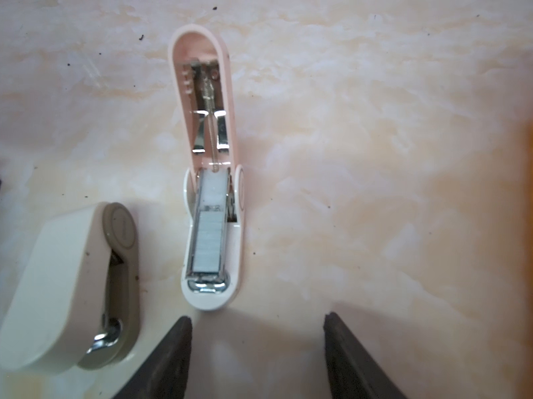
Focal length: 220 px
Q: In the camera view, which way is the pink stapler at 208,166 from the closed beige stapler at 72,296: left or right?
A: right
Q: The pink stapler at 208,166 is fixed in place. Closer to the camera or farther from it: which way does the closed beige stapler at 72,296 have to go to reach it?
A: farther
